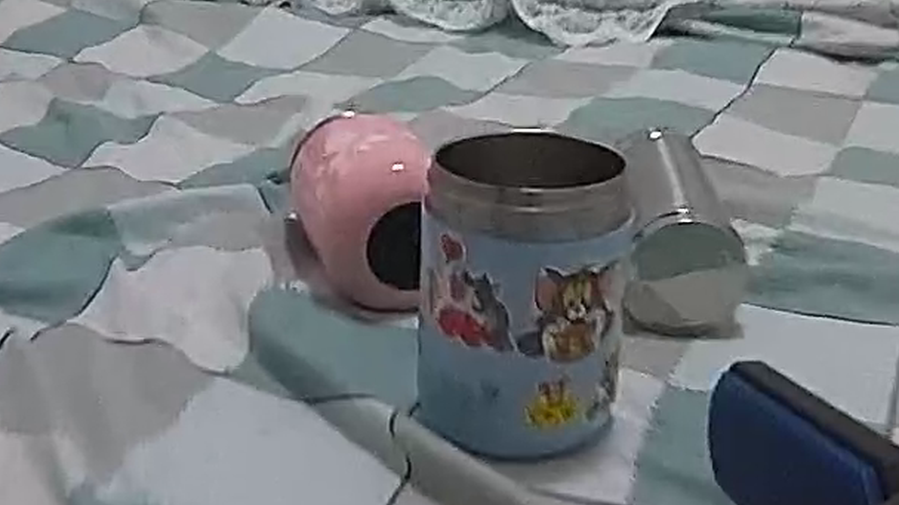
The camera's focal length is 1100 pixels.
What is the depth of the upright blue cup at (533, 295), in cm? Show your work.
Actual span ≈ 7.6 cm
Opposite edges: (421, 292), (623, 299)
Span in the image = √((623 - 421)² + (299 - 292)²) = 202 px
Distance = focal length · actual span / span in the image = 1100 · 7.6 / 202 = 41.4 cm
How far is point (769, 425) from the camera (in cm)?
11.4
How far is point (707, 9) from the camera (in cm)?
103.4
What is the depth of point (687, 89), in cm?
87.4
